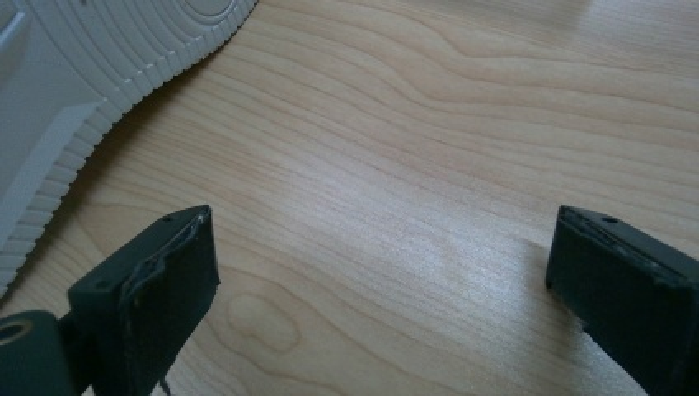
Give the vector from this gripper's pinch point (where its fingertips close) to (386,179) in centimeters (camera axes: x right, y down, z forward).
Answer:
(0.4, -1.3, 0.8)

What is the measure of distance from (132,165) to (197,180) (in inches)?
1.19

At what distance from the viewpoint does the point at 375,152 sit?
0.411 ft

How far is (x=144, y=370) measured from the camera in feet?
0.197

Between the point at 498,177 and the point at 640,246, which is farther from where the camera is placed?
the point at 498,177

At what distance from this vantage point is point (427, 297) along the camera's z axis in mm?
102

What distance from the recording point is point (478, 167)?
0.117 m

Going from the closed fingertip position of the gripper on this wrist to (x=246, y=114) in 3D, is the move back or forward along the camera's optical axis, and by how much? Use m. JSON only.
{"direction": "forward", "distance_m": 0.029}

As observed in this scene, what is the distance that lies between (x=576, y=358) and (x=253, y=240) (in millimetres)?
97

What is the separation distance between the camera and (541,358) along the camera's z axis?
0.091 m

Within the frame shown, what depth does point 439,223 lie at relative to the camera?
0.111 m

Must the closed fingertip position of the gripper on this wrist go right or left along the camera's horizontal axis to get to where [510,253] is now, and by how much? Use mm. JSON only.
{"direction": "right", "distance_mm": 38}

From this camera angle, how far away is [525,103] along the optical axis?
12.5 centimetres

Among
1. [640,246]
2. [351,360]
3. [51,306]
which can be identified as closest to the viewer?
[640,246]

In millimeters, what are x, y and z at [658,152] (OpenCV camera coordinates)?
(96, -14, 110)

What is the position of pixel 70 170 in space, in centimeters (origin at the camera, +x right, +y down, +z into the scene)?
(-9.4, -0.9, 12.0)

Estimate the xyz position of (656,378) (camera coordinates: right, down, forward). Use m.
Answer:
(0.052, 0.031, 0.061)

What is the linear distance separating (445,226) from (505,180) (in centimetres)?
2.5

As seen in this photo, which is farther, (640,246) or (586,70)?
(586,70)

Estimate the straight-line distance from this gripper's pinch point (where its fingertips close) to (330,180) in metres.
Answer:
0.022

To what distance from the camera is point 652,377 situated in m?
0.062

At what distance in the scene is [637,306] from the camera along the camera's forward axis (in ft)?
0.206

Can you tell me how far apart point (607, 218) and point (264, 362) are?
93mm

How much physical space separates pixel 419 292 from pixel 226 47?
0.442ft

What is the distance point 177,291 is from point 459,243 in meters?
0.076

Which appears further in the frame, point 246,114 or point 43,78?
point 246,114

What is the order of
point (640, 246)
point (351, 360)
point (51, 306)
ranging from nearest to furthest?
point (640, 246) → point (351, 360) → point (51, 306)
